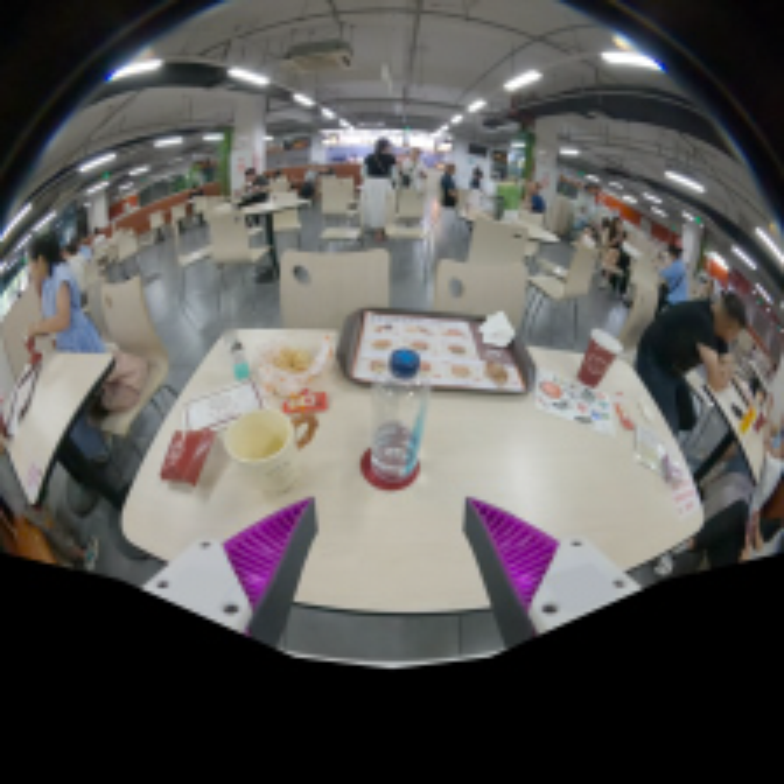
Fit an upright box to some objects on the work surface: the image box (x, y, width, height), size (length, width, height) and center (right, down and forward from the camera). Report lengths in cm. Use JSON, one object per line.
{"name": "red ketchup packet", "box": [161, 427, 56, 59], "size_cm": [10.9, 7.0, 4.7], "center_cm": [-32.6, 10.5, 40.1]}
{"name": "yellow cup", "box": [224, 410, 94, 84], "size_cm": [10.6, 9.6, 10.0], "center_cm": [-16.4, 8.5, 39.9]}

